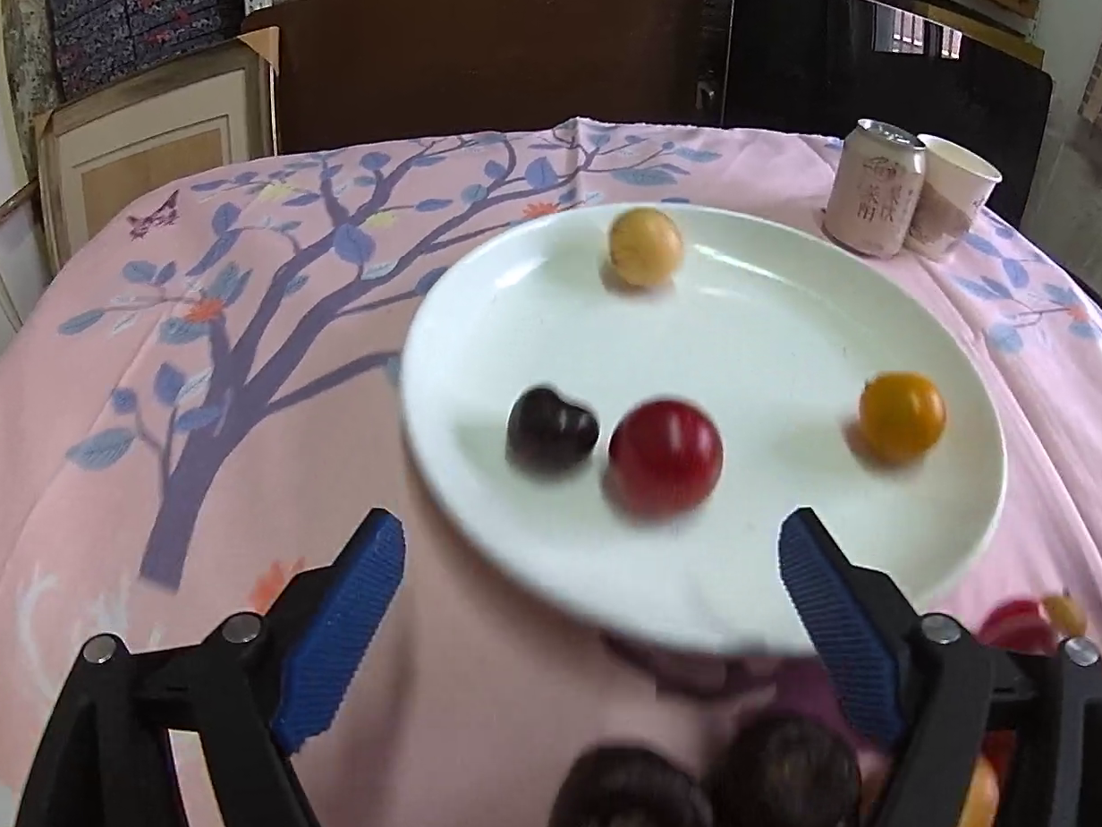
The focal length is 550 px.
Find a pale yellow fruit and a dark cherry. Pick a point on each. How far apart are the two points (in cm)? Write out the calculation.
Pale yellow fruit: pixel (644, 247), depth ≈ 27.1 cm
Dark cherry: pixel (552, 429), depth ≈ 18.7 cm
Offset in the image plane ≈ 9.1 cm
Depth offset = 27.1 − 18.7 = 8.4 cm
Total distance = √(offset in the image plane² + depth offset²) = √(9.1² + 8.4²) = 12.4 cm
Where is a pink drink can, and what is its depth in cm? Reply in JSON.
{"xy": [877, 186], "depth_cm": 32.7}
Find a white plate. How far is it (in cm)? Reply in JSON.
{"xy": [777, 356], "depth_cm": 25.9}
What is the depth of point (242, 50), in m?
0.74
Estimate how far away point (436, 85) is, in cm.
90.5
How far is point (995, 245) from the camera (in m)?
0.38
